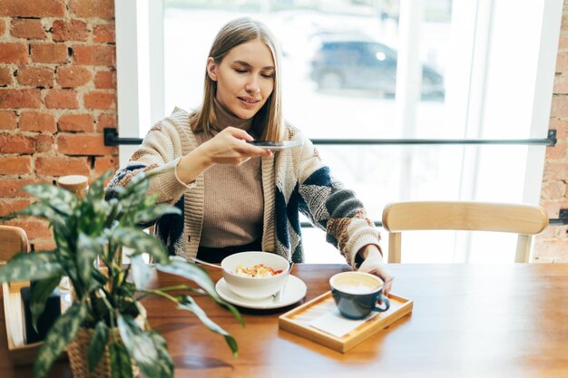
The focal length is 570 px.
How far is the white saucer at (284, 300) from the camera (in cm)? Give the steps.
Endpoints: (216, 293), (307, 289)
Real span ≈ 18.1 cm
Span in pixels = √((307 − 216)² + (293 − 289)²) = 91 px
Depth = focal length × real span / span in pixels = 570 × 18.1 / 91 = 113.4 cm
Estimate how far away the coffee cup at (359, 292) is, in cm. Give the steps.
Endpoints: (333, 298), (388, 299)
Real span ≈ 10.1 cm
Span in pixels = √((388 − 333)² + (299 − 298)²) = 55 px
Depth = focal length × real span / span in pixels = 570 × 10.1 / 55 = 104.7 cm
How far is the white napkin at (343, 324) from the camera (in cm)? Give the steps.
Endpoints: (309, 324), (378, 313)
Real span ≈ 12.6 cm
Span in pixels = √((378 − 309)² + (324 − 313)²) = 70 px
Depth = focal length × real span / span in pixels = 570 × 12.6 / 70 = 102.6 cm
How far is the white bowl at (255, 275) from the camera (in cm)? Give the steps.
Endpoints: (222, 272), (289, 272)
Real span ≈ 13.1 cm
Span in pixels = 289 − 222 = 67 px
Depth = focal length × real span / span in pixels = 570 × 13.1 / 67 = 111.4 cm
